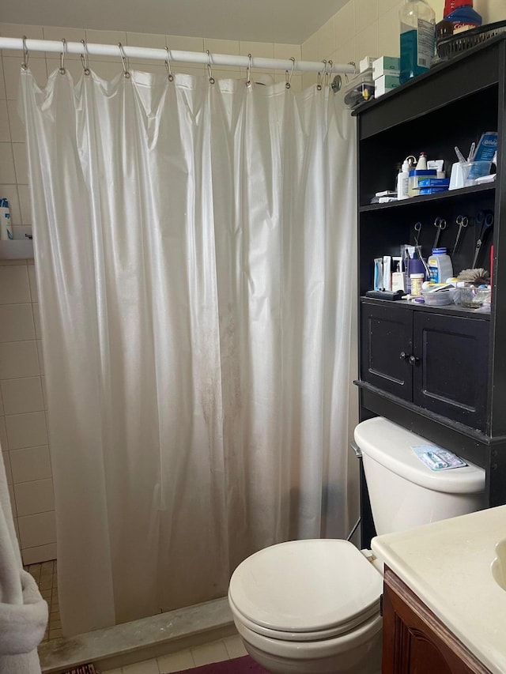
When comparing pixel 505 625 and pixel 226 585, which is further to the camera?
pixel 226 585

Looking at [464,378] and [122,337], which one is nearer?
[464,378]

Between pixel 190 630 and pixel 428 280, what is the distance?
56.9 inches

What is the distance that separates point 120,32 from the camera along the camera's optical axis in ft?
6.92

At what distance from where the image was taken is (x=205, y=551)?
6.41 ft

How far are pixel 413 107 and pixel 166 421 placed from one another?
4.08 feet

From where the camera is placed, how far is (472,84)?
1189 mm

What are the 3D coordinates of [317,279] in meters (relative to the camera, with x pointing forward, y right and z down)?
(1.87, 0.23, -0.21)

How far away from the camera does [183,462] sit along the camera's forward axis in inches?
73.5

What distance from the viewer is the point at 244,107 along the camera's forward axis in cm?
171

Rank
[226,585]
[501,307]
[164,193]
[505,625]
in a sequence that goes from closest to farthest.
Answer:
[505,625] < [501,307] < [164,193] < [226,585]

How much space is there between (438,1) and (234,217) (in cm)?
86

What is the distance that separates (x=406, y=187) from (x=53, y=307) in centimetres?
114

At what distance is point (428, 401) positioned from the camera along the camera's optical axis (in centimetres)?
142

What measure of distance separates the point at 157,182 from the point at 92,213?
23 cm

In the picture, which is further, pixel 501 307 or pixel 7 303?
pixel 7 303

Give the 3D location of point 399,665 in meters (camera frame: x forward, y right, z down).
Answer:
(1.01, 0.29, 0.64)

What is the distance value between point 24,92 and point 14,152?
2.21 feet

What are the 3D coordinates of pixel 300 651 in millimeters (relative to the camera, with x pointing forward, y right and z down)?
(1276, 118, 779)

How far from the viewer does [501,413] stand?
1.22 m

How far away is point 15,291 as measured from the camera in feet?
7.22

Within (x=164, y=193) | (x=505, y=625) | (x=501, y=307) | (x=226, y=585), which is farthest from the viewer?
(x=226, y=585)

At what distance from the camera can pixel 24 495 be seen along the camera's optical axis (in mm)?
2338
